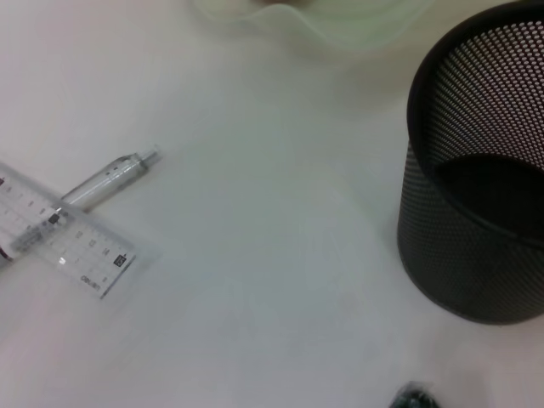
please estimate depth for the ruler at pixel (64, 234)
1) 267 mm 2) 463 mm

1

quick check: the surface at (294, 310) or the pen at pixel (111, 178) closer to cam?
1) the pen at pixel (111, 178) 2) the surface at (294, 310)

2

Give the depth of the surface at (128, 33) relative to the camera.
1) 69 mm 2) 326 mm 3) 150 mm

2

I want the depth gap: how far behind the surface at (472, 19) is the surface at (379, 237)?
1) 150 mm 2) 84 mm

2

